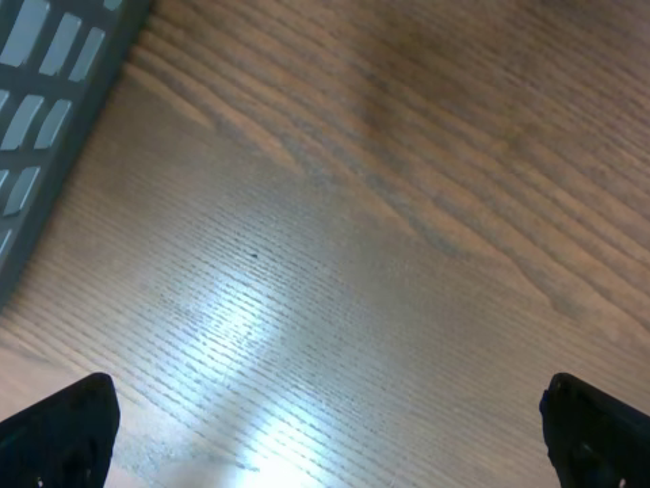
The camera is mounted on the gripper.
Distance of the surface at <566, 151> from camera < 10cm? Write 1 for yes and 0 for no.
0
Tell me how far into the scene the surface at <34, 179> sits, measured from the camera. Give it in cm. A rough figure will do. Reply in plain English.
Somewhere near 22cm.
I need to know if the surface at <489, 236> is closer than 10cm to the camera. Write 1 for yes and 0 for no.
0
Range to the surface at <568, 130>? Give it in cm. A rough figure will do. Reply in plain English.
Roughly 24cm.
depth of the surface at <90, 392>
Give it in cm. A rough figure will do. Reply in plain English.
Looks like 9cm.
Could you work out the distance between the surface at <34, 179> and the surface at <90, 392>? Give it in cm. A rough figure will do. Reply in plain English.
About 18cm apart.
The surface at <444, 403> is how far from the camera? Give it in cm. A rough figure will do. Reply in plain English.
Estimated at 27cm.
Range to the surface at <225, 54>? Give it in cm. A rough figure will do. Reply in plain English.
25cm from the camera.
